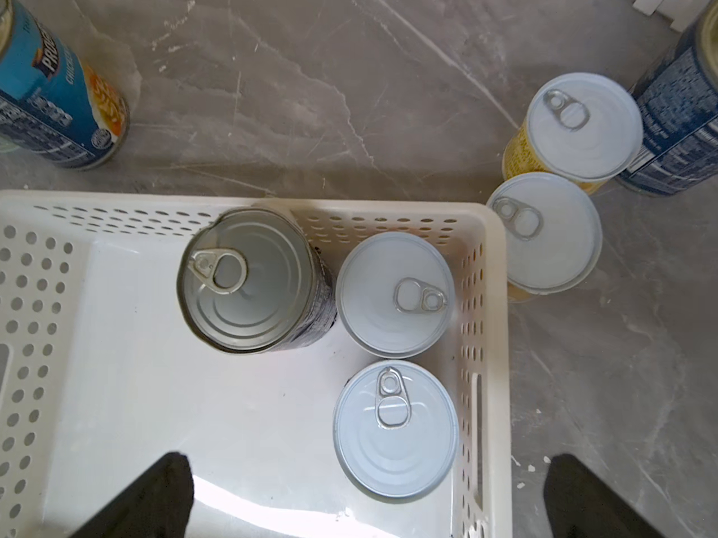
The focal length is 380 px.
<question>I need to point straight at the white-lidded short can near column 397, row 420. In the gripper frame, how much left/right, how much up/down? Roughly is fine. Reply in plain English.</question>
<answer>Move the gripper 2 centimetres right and 10 centimetres down.</answer>
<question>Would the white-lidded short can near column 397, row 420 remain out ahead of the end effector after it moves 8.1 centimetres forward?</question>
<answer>yes</answer>
